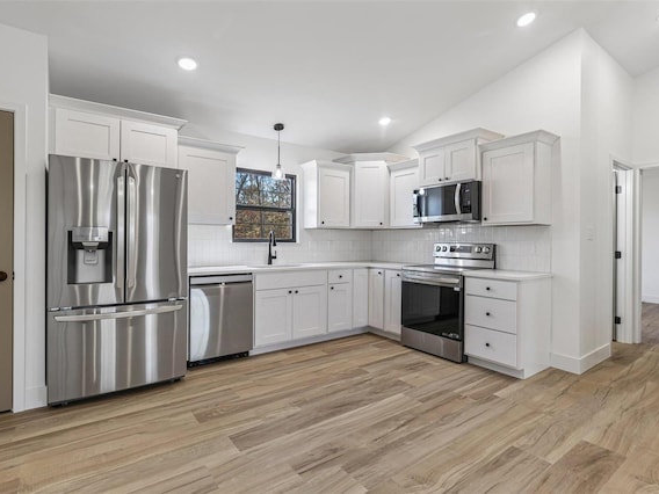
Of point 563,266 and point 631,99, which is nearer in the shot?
point 563,266

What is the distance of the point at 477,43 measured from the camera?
338 cm

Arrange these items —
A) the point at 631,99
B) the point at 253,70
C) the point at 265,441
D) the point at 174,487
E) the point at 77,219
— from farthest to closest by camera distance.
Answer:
the point at 631,99 → the point at 253,70 → the point at 77,219 → the point at 265,441 → the point at 174,487

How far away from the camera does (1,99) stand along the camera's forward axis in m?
2.53

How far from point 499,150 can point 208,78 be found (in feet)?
9.41

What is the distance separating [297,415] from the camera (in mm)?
2522

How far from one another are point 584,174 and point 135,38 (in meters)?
4.03

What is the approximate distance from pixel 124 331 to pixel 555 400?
3317mm

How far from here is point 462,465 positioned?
6.44ft

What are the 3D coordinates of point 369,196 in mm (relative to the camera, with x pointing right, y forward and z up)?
(536, 4881, 675)

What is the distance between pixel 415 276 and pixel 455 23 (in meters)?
2.39

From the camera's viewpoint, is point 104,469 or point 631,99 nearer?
point 104,469

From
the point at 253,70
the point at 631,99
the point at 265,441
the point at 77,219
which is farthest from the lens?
the point at 631,99

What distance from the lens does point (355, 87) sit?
388cm

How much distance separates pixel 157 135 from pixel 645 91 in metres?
5.30

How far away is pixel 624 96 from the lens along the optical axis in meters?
4.04

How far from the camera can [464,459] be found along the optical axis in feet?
6.61

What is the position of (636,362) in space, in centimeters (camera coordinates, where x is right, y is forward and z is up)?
(306, 363, -115)

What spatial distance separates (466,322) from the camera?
3.53 meters

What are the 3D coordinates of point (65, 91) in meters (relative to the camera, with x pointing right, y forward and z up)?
(-2.38, 3.30, 1.41)

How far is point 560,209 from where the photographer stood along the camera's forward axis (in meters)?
3.44

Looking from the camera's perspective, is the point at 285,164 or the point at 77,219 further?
the point at 285,164

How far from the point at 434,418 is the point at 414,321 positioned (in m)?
1.57
